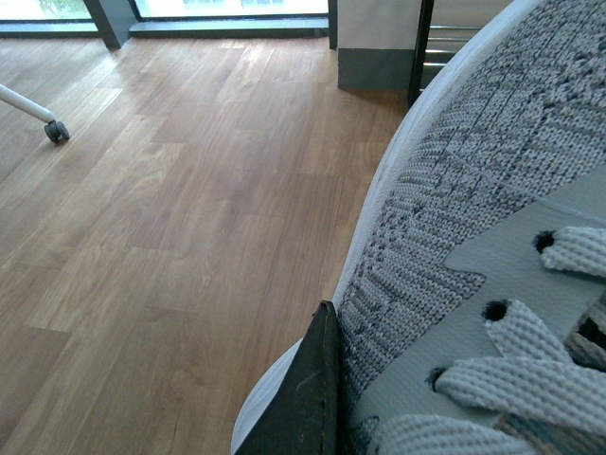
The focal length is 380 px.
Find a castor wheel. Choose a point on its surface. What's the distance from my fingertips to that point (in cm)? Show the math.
Where the fingertips would meet: pixel (335, 312), depth ≈ 10.2 cm
Castor wheel: pixel (55, 130), depth ≈ 98.1 cm
Ahead = object depth − fingertip depth = 98.1 − 10.2 = 87.9 cm
Right of the fingertips ≈ -65.7 cm
Down from the fingertips ≈ -29.0 cm
Straight-line distance = √(ahead² + right² + down²) = √(87.9² + (-65.7)² + (-29.0)²) = 113.5 cm
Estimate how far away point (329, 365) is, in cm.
7.1
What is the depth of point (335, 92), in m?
0.97
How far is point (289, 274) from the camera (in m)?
0.64
